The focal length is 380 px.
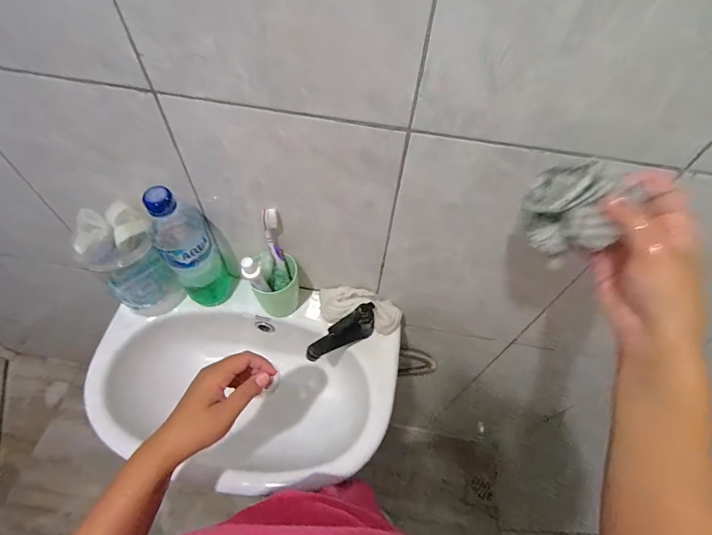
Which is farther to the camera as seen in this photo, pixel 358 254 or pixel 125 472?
pixel 358 254

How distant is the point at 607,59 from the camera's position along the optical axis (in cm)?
27.6

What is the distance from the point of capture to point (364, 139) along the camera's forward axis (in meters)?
0.37

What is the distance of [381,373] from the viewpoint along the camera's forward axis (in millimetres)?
562

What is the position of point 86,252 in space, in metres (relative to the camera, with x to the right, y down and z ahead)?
(-0.328, -0.018, 0.461)

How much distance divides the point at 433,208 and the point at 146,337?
1.514ft

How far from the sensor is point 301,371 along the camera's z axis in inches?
27.73

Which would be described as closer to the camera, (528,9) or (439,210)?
(528,9)

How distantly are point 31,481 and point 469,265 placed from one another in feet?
5.11

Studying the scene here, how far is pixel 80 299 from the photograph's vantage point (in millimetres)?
1546

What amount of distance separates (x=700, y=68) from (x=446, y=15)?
7.24 inches

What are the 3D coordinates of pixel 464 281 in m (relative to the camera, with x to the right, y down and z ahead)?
(0.158, 0.020, 0.548)

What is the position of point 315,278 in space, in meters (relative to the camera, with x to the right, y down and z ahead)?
(-0.064, 0.017, 0.594)

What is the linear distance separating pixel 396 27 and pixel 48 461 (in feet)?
5.44

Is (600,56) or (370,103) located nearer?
(600,56)

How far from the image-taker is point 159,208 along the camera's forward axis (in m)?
0.43

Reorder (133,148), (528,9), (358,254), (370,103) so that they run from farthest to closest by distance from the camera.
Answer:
(358,254) → (133,148) → (370,103) → (528,9)

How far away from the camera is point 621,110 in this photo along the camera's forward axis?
29.9cm

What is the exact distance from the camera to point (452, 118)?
0.34 metres

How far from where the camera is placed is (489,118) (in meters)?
0.33

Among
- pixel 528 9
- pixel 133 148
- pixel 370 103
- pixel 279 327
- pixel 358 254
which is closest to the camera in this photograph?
pixel 528 9

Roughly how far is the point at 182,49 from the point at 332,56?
13.0cm
